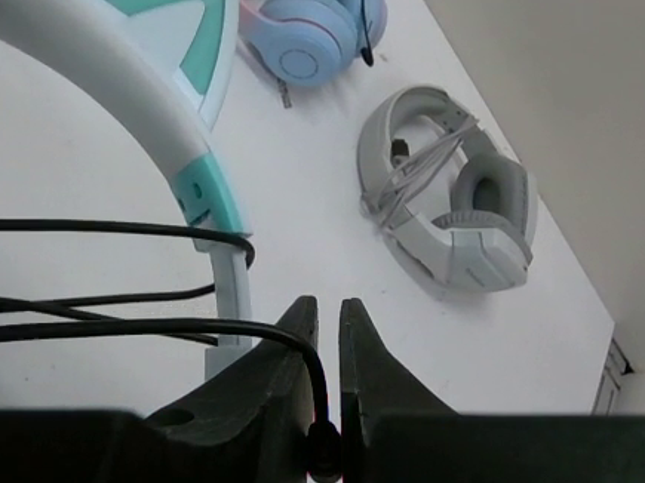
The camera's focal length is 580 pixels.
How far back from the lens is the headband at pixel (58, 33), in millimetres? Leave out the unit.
142

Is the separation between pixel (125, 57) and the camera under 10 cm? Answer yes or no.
no

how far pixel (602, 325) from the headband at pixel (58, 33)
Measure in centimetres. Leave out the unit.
84.4

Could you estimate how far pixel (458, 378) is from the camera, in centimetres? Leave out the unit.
58.5

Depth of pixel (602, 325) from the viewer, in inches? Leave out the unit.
32.3

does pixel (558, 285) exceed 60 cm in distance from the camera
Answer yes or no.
yes

